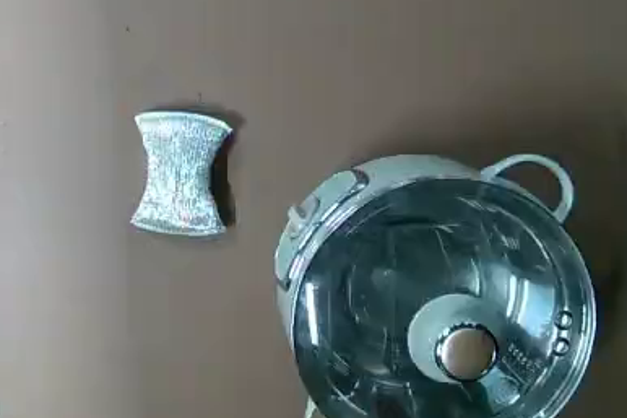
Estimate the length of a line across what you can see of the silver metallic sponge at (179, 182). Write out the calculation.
True size ≈ 11.7 cm
Edge pixels: (176, 232), (184, 112)
Size in the image = √((184 − 176)² + (232 − 112)²) = 120 px
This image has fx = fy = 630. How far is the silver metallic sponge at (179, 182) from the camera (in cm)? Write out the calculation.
Depth = focal length × true size / size in the image = 630 × 11.7 / 120 = 61.4 cm
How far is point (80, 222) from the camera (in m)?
0.634
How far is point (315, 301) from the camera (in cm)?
57.4
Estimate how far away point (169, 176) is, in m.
0.611
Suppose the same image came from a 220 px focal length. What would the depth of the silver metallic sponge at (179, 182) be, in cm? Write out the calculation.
Depth = focal length × true size / size in the image = 220 × 11.7 / 120 = 21.4 cm
